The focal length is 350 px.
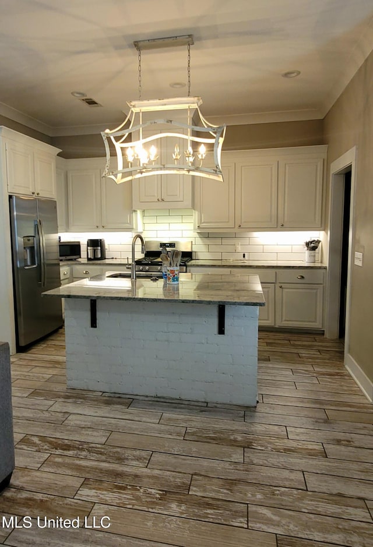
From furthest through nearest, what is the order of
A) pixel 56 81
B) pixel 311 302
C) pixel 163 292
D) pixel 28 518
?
pixel 311 302
pixel 56 81
pixel 163 292
pixel 28 518

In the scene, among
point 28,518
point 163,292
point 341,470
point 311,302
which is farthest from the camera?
point 311,302

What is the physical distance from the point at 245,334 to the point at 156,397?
89cm

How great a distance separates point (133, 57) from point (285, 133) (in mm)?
2427

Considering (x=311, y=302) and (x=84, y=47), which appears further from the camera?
(x=311, y=302)

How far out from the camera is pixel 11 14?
8.17 feet

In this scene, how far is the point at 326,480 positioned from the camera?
6.21 ft

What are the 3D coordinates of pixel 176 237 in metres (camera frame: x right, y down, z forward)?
(-0.15, -0.53, 5.17)

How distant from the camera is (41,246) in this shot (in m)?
4.12

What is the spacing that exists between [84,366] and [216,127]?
217 centimetres

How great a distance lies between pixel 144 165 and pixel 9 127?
2.74 meters

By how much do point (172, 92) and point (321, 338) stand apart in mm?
3464

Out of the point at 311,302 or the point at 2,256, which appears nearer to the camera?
the point at 2,256

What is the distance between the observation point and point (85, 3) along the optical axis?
7.80 ft

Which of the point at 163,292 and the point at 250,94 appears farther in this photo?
the point at 250,94

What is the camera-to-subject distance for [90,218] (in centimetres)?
515

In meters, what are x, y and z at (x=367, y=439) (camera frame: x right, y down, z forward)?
(1.17, 1.08, 2.26)

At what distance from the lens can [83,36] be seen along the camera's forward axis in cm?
280

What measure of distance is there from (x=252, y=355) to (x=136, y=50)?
2.74 meters

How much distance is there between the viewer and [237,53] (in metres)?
3.10

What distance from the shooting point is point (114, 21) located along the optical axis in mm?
2600

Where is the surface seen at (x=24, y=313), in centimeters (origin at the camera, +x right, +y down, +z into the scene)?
(-181, 44, 390)

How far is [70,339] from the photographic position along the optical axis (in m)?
2.95
